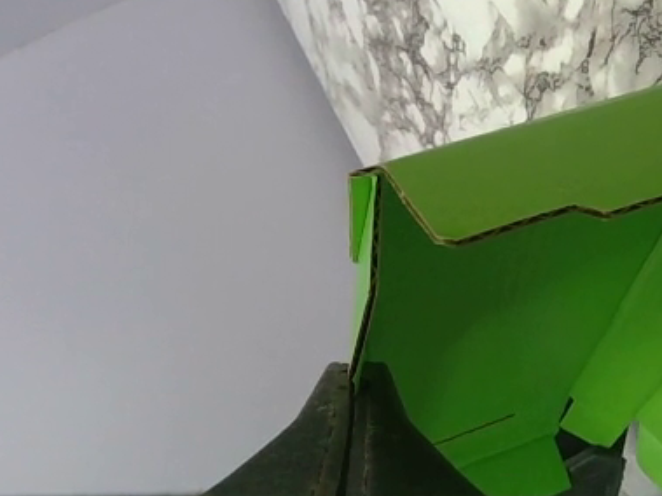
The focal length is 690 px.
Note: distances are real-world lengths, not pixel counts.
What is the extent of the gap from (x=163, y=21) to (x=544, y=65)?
0.650 metres

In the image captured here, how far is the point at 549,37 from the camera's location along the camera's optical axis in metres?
0.247

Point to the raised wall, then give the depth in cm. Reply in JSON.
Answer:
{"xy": [559, 264], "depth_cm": 14.5}

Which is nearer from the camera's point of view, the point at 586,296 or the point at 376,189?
the point at 376,189

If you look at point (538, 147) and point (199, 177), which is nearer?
point (538, 147)

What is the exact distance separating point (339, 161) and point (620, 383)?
24.20 inches

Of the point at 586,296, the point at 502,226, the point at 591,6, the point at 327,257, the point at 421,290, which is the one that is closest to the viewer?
the point at 502,226

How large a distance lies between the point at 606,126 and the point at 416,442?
7.1 cm

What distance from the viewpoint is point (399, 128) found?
0.529m

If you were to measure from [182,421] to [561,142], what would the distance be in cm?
69.6

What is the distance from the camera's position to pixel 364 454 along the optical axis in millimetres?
91

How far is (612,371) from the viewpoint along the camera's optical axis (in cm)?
19.7

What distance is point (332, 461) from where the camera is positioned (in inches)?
3.53

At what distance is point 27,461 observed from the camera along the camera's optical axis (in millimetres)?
748

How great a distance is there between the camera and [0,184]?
0.789 meters

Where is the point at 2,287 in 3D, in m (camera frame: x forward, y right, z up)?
(0.773, -0.356, -0.044)

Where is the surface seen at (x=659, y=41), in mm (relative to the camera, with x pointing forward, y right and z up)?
(189, 93, 58)

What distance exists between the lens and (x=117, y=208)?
2.584 ft
